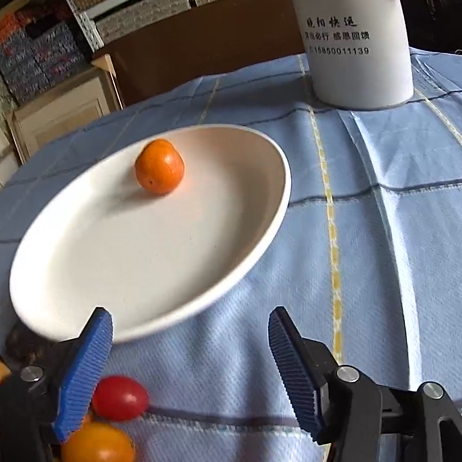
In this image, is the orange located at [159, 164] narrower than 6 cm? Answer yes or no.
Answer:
yes
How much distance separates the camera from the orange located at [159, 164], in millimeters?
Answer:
283 mm
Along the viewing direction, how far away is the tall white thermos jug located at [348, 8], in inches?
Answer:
9.1 in
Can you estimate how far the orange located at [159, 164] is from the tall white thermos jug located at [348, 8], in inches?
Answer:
10.3 in
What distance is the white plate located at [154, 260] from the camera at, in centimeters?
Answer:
24.3 cm
